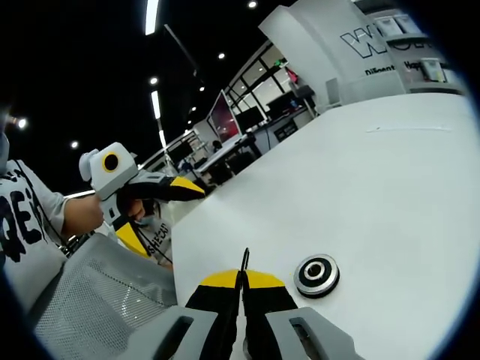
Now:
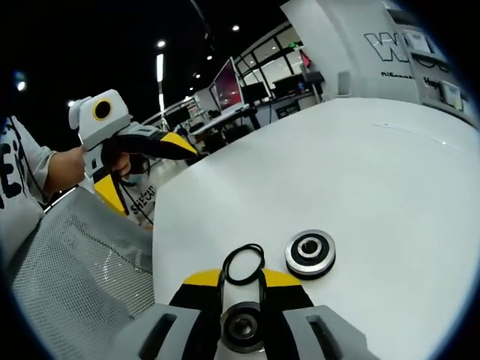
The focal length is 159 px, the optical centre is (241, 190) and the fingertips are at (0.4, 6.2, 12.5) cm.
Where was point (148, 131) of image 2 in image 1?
[157, 178]
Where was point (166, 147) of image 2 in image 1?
[176, 190]
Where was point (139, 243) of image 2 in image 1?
[160, 281]
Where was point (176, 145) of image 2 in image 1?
[185, 188]
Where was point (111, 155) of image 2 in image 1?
[125, 203]
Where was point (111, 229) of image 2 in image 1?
[132, 270]
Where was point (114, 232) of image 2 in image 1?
[134, 272]
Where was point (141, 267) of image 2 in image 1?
[163, 302]
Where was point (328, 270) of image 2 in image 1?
[333, 288]
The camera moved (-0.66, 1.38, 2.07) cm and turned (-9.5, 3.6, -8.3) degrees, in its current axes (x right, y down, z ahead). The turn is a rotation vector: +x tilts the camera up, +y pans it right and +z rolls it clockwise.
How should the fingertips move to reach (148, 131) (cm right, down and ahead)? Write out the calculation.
Match in image 1: (157, 178)
Lens distortion: too large to triangulate
Estimated depth ≈ 16.7 cm
Right of the camera ≈ -11.8 cm
Down from the camera ≈ -7.5 cm
From the fingertips = (right, down, depth) - fingertips = (-11.8, -7.5, 16.7) - (0.4, 6.2, 12.5) = (-12.2, -13.7, 4.2) cm
Between the fingers? no
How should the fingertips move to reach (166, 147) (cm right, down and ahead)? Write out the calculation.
Match in image 1: (176, 190)
Lens distortion: too large to triangulate
Estimated depth ≈ 15.7 cm
Right of the camera ≈ -8.3 cm
Down from the camera ≈ -4.8 cm
From the fingertips = (right, down, depth) - fingertips = (-8.3, -4.8, 15.7) - (0.4, 6.2, 12.5) = (-8.7, -11.0, 3.2) cm
Between the fingers? no
